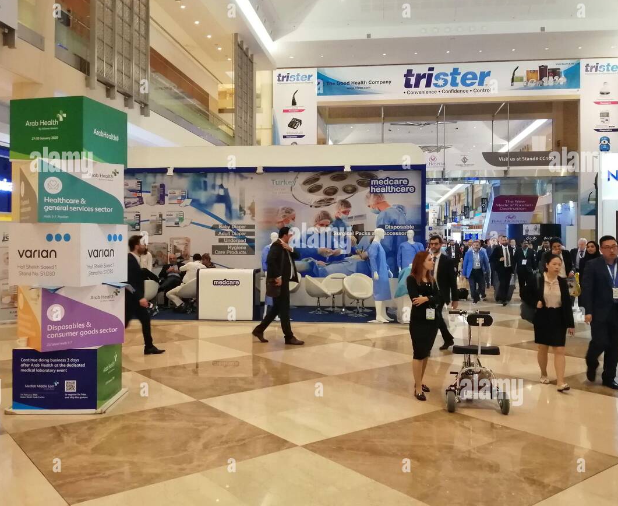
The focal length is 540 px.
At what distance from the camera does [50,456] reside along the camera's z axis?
3.41 metres

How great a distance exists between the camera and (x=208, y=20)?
15.3m

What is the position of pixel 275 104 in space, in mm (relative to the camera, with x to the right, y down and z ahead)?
(-1151, -5071, 18608)

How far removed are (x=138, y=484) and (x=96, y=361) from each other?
1593 millimetres

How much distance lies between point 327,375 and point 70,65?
745 cm

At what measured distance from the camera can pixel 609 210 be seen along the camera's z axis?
35.6 feet

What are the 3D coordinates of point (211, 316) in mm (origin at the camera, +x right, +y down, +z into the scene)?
(-1744, 1137, 9685)

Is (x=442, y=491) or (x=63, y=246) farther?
(x=63, y=246)

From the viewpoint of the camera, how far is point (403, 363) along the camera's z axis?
6223mm

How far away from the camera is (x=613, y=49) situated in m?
17.0

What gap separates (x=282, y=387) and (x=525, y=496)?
8.82 feet

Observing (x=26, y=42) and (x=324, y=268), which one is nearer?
(x=26, y=42)

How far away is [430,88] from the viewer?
693 inches

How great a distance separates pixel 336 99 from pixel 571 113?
8.06 metres

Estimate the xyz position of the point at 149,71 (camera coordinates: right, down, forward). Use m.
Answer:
(-3.55, -4.04, 12.22)

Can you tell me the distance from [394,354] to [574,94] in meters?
14.2

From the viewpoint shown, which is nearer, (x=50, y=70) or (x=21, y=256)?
(x=21, y=256)

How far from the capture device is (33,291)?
4.25 metres

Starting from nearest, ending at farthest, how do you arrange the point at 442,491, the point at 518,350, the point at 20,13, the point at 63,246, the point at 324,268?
the point at 442,491
the point at 63,246
the point at 518,350
the point at 20,13
the point at 324,268

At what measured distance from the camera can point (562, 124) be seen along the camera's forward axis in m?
18.7

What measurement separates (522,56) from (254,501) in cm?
1899

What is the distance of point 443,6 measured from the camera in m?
16.2

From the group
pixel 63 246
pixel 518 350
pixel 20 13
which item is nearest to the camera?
pixel 63 246
